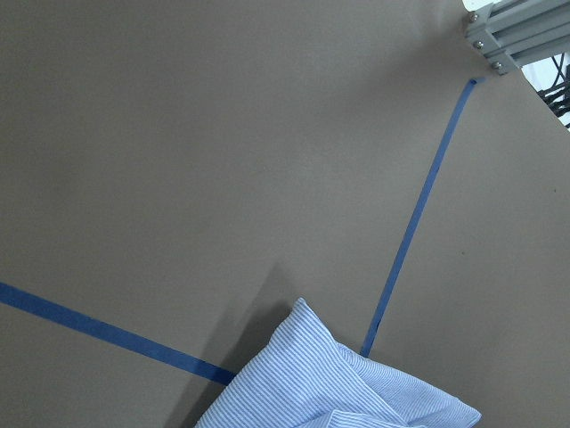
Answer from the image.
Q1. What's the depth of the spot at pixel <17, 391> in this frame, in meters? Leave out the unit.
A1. 0.232

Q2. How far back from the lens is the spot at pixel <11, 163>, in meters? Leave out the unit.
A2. 0.230

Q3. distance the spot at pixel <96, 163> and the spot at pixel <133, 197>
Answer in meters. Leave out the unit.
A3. 0.029

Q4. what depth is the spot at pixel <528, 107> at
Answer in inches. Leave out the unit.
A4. 18.2

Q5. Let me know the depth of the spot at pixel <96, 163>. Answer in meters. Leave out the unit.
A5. 0.251

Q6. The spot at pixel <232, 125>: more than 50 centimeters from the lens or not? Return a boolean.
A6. false

